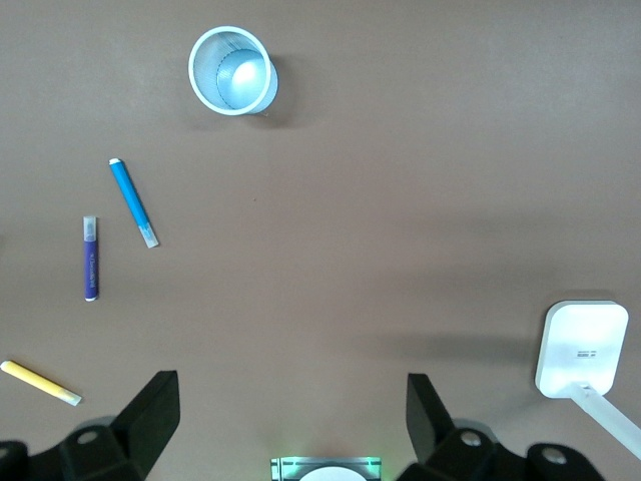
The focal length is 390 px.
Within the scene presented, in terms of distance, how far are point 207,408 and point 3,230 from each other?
0.41 m

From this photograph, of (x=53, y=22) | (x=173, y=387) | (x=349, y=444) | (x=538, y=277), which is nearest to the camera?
(x=173, y=387)

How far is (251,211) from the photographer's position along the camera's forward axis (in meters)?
0.56

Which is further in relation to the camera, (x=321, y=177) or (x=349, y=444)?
(x=349, y=444)

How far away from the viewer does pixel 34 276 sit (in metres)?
0.58

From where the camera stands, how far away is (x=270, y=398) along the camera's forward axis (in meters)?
0.64

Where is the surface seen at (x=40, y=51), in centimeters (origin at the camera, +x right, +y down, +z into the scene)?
(-36.7, -24.8, 50.0)

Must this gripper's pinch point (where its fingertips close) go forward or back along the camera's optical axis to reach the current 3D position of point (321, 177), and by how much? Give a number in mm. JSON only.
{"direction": "forward", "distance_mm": 378}

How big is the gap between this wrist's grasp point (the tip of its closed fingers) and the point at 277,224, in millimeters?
409

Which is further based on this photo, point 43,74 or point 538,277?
point 538,277

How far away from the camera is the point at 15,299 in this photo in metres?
0.59

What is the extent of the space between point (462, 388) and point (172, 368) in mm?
474

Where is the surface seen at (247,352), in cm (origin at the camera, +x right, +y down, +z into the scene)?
(-12.0, 17.5, 61.6)

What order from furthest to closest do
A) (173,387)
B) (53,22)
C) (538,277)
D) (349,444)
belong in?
(349,444) > (538,277) > (53,22) > (173,387)

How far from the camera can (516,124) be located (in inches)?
20.56

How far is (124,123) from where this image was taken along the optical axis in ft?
1.72

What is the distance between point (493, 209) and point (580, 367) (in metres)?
0.30

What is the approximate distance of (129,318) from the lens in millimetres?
600

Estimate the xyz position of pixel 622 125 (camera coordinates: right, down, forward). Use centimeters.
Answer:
(40.8, -15.8, 52.3)

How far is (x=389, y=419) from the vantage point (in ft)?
2.13

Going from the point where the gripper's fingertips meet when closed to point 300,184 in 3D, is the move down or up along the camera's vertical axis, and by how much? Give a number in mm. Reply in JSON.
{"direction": "up", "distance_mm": 140}

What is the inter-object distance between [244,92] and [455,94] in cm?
27.7

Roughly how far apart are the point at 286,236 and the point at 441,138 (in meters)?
0.26

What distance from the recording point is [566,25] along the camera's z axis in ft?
1.60

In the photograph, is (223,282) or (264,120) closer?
(264,120)

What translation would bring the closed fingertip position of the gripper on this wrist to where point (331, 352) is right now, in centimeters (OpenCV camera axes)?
(2.3, 11.5, 45.2)

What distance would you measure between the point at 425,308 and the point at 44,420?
0.66m
